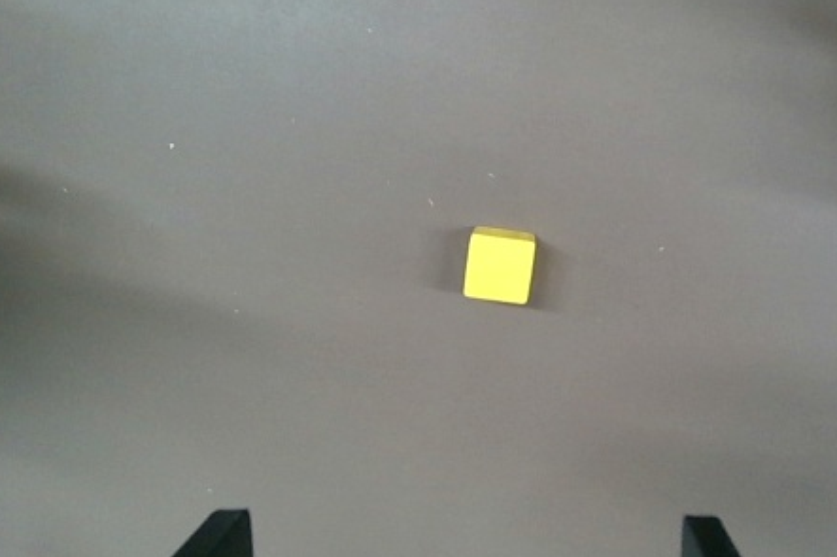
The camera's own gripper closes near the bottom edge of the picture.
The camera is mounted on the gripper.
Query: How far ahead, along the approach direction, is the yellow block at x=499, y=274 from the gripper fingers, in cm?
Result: 40.0 cm ahead.
